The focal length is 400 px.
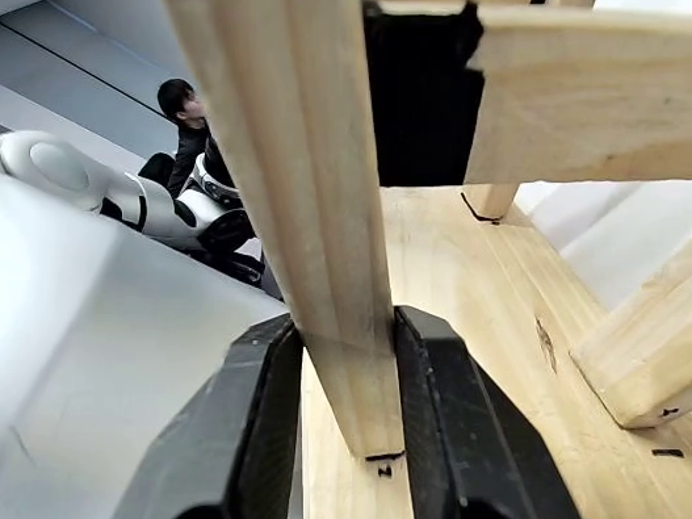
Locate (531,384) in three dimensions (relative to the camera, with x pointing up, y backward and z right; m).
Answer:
(-0.050, -0.158, 0.074)

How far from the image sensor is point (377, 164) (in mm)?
72

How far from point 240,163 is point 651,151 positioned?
7.6 cm

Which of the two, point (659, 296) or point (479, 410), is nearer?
point (479, 410)

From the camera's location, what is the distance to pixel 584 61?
2.67 inches

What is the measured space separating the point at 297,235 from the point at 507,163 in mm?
41

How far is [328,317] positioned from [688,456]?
148 mm

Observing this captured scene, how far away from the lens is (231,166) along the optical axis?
6.3cm

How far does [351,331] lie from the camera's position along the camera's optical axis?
87mm

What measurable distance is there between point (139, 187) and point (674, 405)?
17.02 inches

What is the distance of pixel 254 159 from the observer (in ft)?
0.207

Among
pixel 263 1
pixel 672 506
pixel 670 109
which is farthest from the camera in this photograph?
pixel 672 506

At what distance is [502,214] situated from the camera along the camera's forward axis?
265 millimetres

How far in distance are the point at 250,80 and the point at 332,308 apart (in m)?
0.043

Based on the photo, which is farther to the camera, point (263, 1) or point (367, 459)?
point (367, 459)

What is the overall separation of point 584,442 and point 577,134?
11.7 cm

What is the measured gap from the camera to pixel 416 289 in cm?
19.6

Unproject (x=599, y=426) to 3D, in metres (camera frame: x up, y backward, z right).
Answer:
(-0.062, -0.144, 0.094)

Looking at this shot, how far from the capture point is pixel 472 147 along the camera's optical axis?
0.242 ft

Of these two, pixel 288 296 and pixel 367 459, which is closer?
pixel 288 296

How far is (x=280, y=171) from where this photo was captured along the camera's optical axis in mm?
64

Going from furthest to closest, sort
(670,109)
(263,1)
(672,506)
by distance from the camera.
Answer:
(672,506) → (670,109) → (263,1)

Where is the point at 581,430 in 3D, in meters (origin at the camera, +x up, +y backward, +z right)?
(-0.063, -0.143, 0.086)
